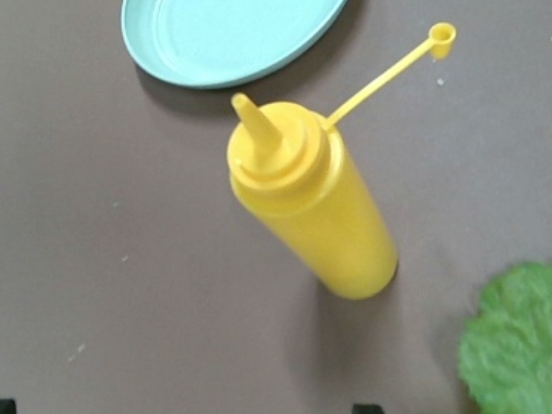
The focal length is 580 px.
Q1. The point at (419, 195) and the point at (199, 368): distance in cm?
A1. The direct distance between the point at (419, 195) and the point at (199, 368) works out to 17.0 cm.

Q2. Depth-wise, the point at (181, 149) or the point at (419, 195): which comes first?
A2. Between the point at (181, 149) and the point at (419, 195), the lens is nearest to the point at (419, 195).

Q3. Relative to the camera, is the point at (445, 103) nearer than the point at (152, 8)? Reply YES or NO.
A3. YES

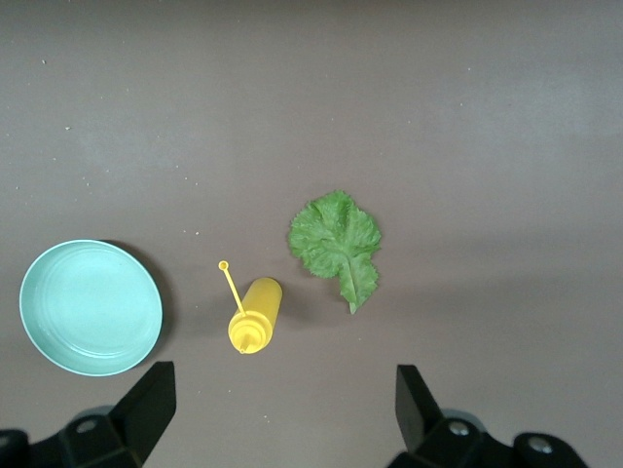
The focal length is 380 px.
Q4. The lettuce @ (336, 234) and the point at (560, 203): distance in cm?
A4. The direct distance between the lettuce @ (336, 234) and the point at (560, 203) works out to 31.7 cm.

